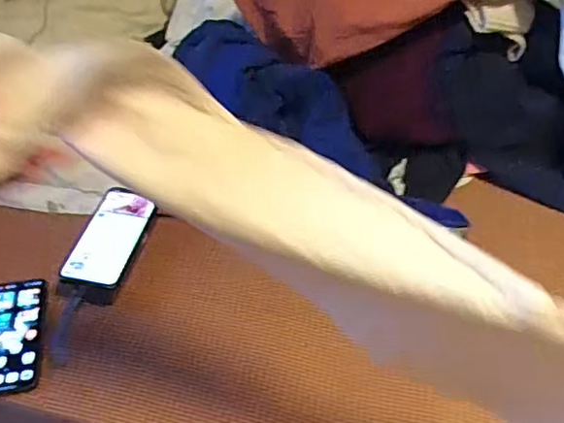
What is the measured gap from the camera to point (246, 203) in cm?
36.8

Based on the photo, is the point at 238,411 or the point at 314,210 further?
the point at 238,411

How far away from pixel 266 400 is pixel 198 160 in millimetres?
363

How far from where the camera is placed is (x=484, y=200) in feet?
2.645

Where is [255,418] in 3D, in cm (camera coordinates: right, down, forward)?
(-2.9, 22.7, 63.4)

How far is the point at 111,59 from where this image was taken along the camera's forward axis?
0.356m

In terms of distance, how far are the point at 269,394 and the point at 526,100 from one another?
535 millimetres

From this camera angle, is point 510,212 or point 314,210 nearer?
point 314,210

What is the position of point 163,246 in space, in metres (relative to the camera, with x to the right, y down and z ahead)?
(-0.152, 0.045, 0.738)

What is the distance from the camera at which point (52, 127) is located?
13.42 inches

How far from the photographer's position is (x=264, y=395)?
0.650 meters

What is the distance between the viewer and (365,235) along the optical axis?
1.182ft

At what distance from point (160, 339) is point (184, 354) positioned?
0.035 meters

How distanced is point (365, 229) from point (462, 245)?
0.059 meters

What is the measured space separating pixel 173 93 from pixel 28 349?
439 mm

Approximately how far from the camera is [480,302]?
0.338 m

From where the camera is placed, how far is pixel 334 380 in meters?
0.645

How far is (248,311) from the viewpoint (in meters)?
0.693

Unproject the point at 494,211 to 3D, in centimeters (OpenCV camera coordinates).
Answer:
(28.9, 0.1, 79.6)

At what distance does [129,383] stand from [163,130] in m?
0.391

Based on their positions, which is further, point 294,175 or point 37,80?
point 294,175

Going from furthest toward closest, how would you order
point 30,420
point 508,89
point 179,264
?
point 508,89, point 179,264, point 30,420

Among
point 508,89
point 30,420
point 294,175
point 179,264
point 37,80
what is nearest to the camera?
point 37,80
